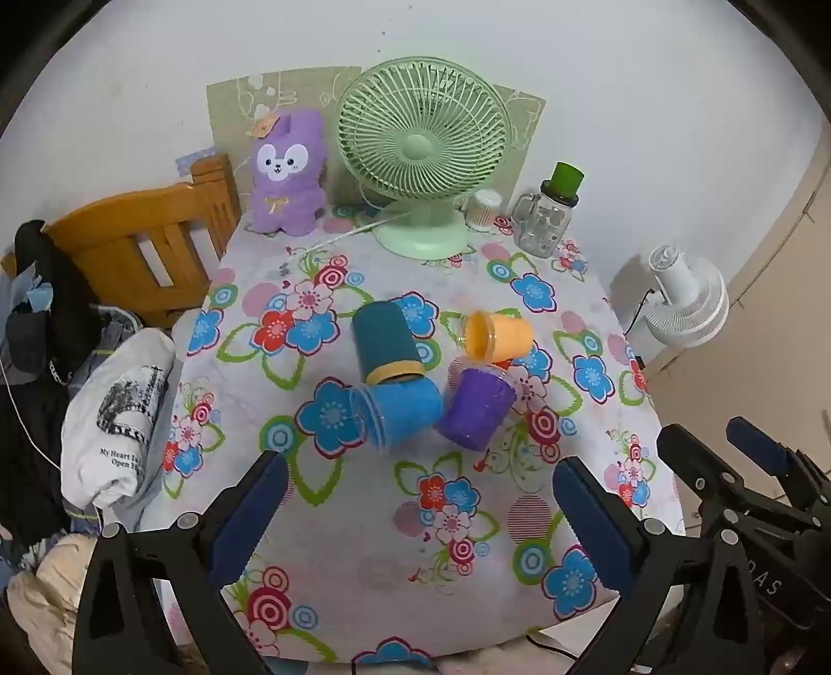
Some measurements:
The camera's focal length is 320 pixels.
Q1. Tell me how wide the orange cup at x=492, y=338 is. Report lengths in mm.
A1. 60

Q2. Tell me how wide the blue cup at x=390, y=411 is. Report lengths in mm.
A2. 60

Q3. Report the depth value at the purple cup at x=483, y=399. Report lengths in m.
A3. 0.322

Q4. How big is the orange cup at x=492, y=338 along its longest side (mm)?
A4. 97

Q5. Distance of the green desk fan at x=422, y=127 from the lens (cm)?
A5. 28.2

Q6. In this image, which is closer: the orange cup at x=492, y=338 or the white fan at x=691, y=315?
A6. orange cup

